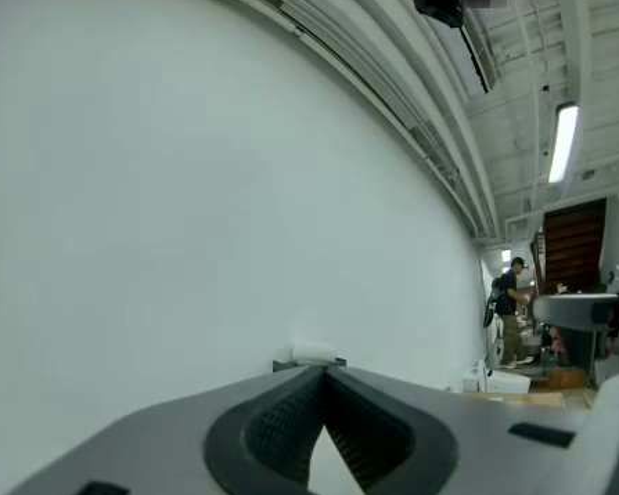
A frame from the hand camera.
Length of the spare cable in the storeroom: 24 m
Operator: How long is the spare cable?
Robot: 24 m
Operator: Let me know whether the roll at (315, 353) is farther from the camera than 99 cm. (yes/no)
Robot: no
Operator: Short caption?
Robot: Gripper facing a blank white wall
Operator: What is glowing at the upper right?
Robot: It's a long ceiling light.
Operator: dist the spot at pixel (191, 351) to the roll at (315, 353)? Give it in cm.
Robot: about 29.2 cm
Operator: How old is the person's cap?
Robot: The photo can't show how old the cap is.
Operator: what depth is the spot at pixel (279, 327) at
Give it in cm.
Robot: about 48.8 cm
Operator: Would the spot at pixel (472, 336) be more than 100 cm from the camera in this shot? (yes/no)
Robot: yes
